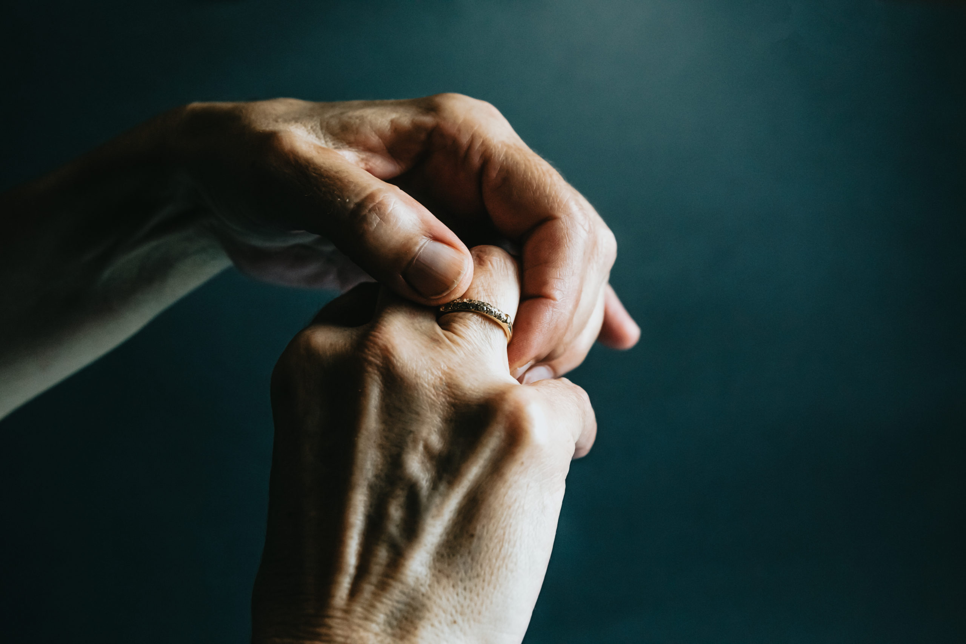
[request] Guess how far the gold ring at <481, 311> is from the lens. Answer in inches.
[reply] The gold ring at <481, 311> sits 7.6 inches from the camera.
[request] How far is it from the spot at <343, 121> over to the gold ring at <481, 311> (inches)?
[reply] The real-world distance between the spot at <343, 121> and the gold ring at <481, 311> is approximately 2.9 inches.
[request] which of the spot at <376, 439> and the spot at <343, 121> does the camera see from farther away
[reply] Between the spot at <343, 121> and the spot at <376, 439>, the one that lies farther from the camera is the spot at <343, 121>.
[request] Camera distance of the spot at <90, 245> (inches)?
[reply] The depth of the spot at <90, 245> is 11.1 inches.
